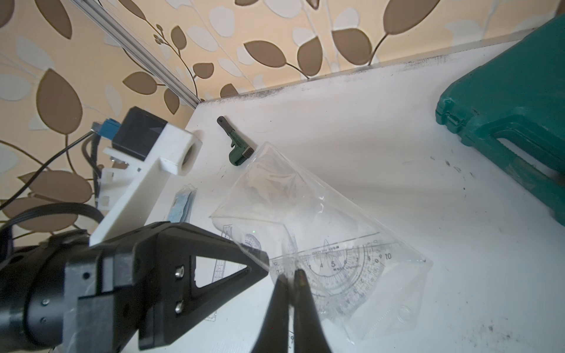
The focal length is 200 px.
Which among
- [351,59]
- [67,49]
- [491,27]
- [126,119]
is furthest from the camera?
[67,49]

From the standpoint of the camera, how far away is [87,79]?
1.849 ft

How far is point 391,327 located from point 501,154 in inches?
9.08

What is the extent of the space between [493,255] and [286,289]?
27.9cm

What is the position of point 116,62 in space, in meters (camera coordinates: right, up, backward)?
(-0.526, 0.317, -0.606)

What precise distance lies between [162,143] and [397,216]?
11.91 inches

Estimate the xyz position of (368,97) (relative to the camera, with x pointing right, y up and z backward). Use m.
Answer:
(0.167, 0.144, -0.404)

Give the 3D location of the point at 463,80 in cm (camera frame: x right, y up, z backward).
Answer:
(24.1, 11.8, -26.9)

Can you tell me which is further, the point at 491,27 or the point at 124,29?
the point at 124,29

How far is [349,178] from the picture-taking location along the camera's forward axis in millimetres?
349

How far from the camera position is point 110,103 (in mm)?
610

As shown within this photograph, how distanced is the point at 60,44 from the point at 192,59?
1.025 feet

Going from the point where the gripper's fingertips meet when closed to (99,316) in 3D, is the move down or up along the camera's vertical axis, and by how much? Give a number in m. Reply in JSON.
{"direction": "down", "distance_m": 0.022}

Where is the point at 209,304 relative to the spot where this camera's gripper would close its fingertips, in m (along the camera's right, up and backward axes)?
(-0.060, -0.044, -0.057)

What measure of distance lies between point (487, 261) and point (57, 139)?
3.016ft

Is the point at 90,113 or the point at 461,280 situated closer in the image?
the point at 461,280

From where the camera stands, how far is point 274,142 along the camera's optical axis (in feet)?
1.569

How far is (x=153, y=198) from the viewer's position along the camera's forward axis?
0.520 feet

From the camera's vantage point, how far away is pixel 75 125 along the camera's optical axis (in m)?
0.554

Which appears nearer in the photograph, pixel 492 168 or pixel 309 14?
pixel 492 168

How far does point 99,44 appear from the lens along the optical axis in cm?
57.2

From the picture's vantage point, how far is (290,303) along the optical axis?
7.8 cm

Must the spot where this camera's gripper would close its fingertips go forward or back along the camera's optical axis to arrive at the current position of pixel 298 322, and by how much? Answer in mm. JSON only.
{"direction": "back", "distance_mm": 28}

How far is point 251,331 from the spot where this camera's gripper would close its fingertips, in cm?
29.5

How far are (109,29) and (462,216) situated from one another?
921mm

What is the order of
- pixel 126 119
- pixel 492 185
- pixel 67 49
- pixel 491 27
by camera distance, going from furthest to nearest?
pixel 67 49 > pixel 491 27 > pixel 492 185 > pixel 126 119

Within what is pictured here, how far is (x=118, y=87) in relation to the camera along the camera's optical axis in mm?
619
